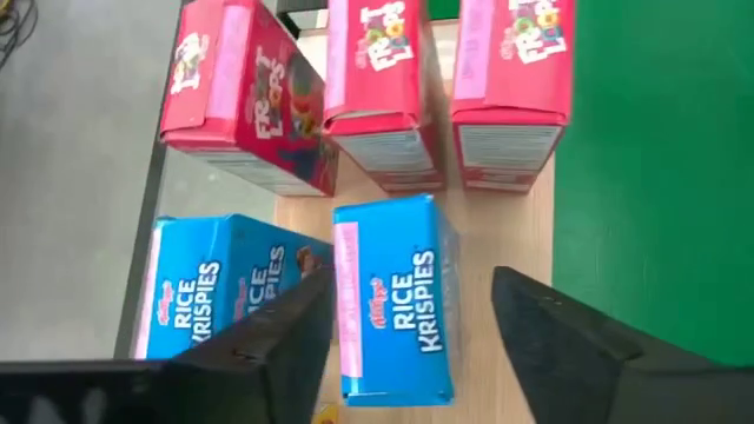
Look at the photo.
Using the blue cereal box at [229, 259] as the origin, is the red box at [514, 60] up or down along the image's vertical axis? -> Up.
In the picture, is the red box at [514, 60] further left or further right than the blue cereal box at [229, 259]? -> Right.
Would the gripper fingertips undershoot the red box at [514, 60] given a forward move of 0.03 m? -> Yes.
Would a 0.034 m forward shift leave the gripper's fingertips short of the blue cereal box at [229, 259]? -> Yes.
